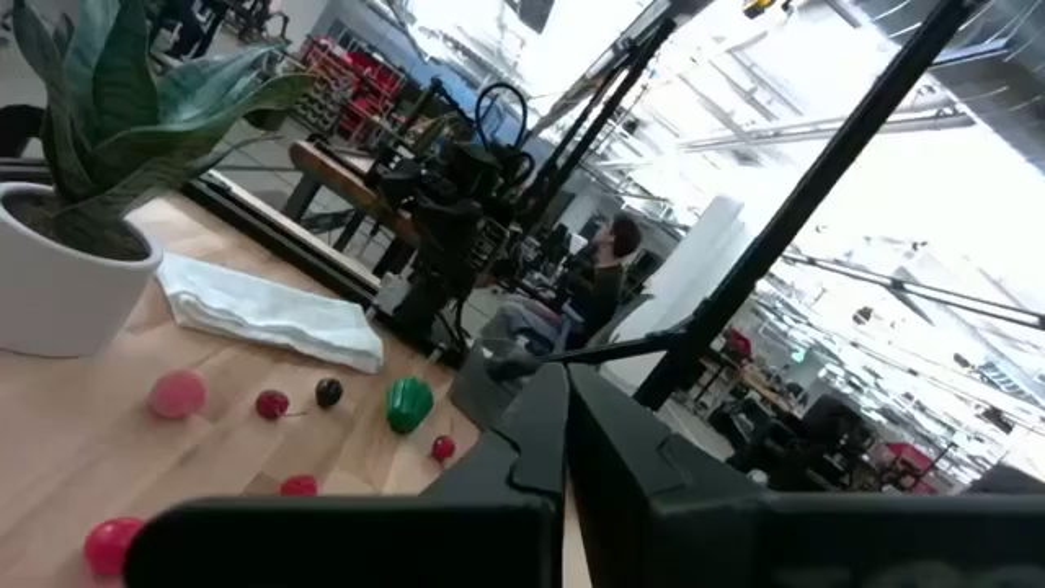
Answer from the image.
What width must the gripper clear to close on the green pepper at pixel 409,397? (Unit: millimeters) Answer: Something like 55 mm.
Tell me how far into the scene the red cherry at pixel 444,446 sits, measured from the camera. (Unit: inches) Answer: Estimated at 21.0 in.
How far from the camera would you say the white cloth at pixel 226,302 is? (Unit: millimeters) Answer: Estimated at 502 mm.
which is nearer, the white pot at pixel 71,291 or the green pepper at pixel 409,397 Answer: I'd say the white pot.
